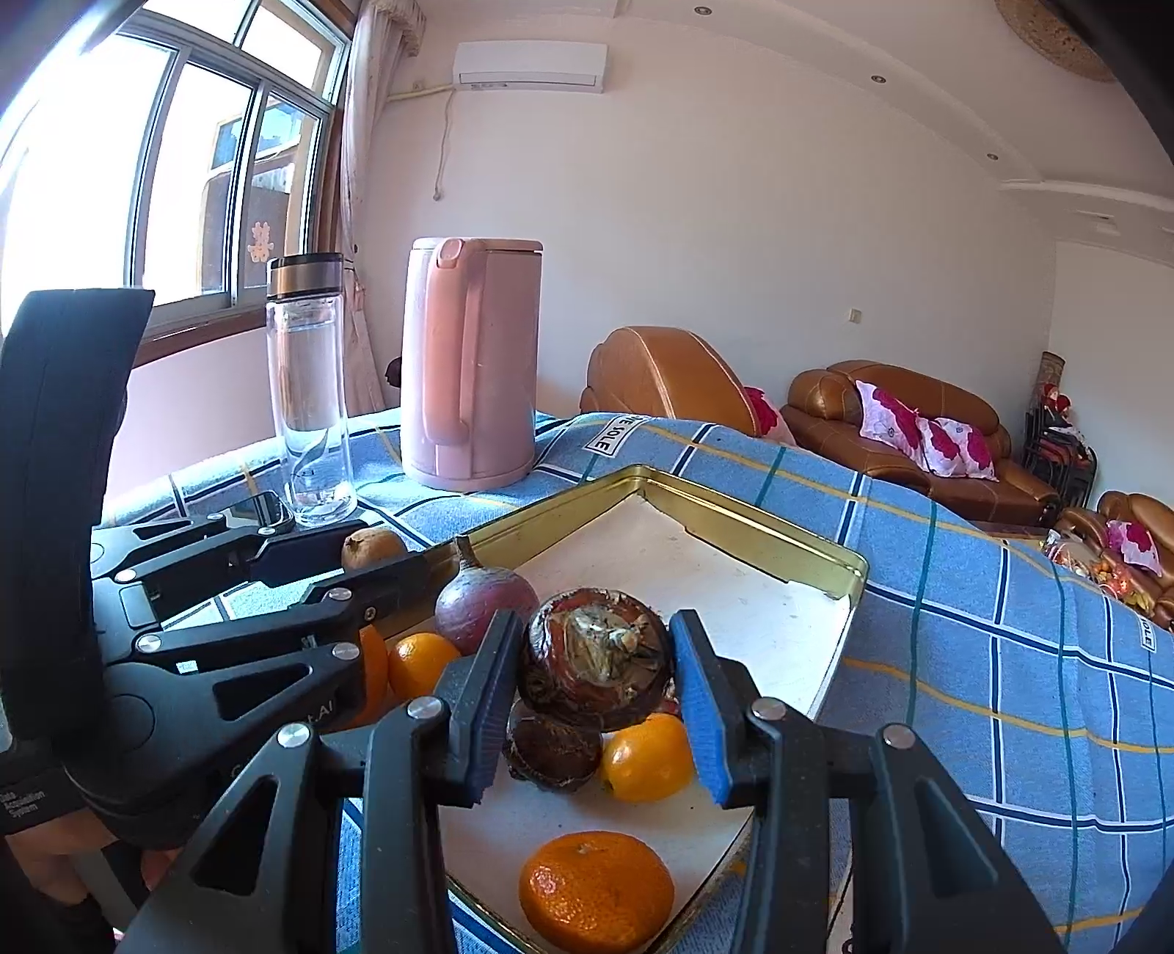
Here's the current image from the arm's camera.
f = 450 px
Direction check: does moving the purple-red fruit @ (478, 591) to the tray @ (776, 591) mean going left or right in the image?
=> right
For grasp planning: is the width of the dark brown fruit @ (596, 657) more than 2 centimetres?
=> Yep.
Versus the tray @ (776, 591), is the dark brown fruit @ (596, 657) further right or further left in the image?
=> left
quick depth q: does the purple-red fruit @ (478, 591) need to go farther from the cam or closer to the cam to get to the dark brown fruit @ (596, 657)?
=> closer
